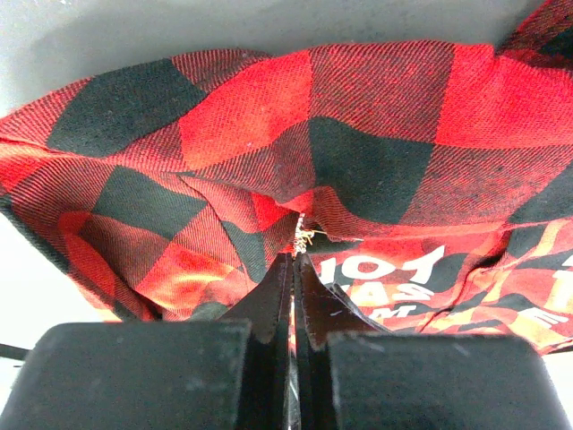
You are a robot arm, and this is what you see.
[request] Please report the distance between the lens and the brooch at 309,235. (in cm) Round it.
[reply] The camera is 16 centimetres from the brooch at 309,235.
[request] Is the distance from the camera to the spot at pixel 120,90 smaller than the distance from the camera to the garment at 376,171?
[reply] yes
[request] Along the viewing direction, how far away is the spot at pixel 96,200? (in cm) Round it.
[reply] Looks like 15 centimetres.
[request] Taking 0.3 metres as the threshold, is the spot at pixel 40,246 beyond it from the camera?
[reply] no
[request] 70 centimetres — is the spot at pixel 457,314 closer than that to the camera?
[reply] yes
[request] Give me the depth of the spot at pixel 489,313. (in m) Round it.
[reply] Around 0.32 metres.
